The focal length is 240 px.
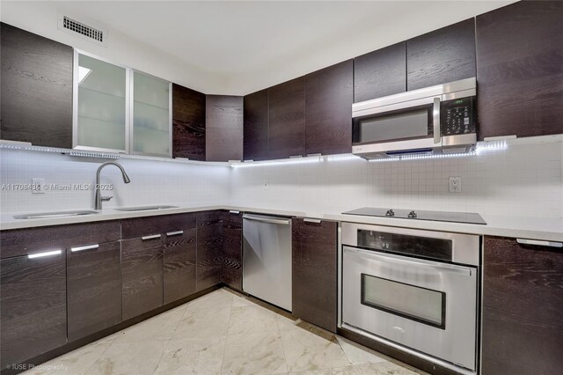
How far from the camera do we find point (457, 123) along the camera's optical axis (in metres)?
1.46

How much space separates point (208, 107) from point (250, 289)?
6.52 feet

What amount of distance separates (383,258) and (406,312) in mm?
347

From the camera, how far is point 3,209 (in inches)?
67.7

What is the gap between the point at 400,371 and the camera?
1424 mm

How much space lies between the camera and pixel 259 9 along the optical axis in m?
1.76

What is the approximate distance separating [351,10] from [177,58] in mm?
1726

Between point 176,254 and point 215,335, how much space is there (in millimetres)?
756

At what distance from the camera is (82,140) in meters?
1.85

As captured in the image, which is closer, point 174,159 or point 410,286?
point 410,286

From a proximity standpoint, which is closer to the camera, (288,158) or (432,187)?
(432,187)

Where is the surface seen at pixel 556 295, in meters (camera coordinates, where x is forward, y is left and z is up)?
(1.08, -1.24, -0.49)

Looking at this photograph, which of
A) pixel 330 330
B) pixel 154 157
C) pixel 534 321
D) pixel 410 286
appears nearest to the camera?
pixel 534 321

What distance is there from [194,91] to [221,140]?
0.57 metres

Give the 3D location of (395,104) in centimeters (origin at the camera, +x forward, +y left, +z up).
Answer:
(165, -79, 57)

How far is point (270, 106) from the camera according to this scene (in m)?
2.45

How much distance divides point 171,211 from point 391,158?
195 centimetres

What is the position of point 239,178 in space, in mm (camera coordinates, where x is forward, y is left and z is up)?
(3170, 553, 122)

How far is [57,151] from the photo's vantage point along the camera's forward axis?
190 cm

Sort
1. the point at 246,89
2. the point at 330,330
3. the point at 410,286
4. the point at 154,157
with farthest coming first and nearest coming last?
the point at 246,89 > the point at 154,157 > the point at 330,330 > the point at 410,286

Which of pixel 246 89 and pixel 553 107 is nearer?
pixel 553 107

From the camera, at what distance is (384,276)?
151 centimetres

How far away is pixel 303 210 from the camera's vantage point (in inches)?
76.5
